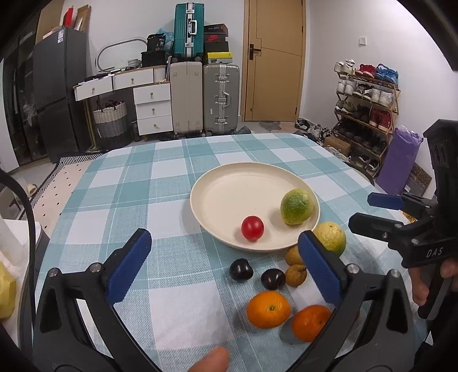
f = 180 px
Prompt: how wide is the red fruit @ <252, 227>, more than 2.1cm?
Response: yes

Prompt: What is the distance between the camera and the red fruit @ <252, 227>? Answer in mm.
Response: Its depth is about 234mm.

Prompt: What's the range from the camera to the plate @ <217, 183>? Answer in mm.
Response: 352mm from the camera.

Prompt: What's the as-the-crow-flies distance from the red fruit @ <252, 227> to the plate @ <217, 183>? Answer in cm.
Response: About 14.0cm apart.

